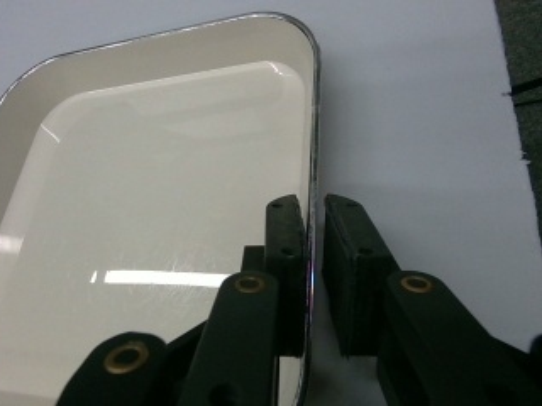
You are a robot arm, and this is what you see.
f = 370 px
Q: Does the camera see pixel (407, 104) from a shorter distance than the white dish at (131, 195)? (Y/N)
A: Y
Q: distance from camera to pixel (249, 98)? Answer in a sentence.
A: The estimated depth of pixel (249, 98) from the camera is 145 mm.
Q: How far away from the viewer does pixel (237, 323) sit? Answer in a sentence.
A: The distance between the lens and pixel (237, 323) is 58 mm.
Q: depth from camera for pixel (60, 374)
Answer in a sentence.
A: Pixel (60, 374) sits 110 mm from the camera.
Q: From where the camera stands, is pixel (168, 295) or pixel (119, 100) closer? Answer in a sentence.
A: Looking at pixel (168, 295) and pixel (119, 100), what sits nearer the lens is pixel (168, 295).
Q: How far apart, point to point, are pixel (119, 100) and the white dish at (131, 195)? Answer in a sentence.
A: The 3D distance between pixel (119, 100) and the white dish at (131, 195) comes to 53 mm.
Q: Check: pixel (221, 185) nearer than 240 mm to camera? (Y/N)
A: Y
